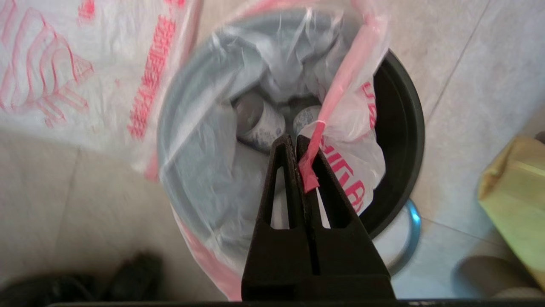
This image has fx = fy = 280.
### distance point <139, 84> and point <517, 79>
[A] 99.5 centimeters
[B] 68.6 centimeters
[B] 68.6 centimeters

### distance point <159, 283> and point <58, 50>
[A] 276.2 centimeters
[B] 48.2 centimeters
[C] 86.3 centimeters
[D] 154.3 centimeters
[B] 48.2 centimeters

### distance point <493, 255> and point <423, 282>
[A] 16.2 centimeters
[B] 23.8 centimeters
[A] 16.2 centimeters

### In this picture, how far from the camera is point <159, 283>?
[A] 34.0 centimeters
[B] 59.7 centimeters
[B] 59.7 centimeters

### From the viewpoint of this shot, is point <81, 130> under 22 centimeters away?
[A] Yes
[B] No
[B] No

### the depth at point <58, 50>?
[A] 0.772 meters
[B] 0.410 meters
[B] 0.410 meters

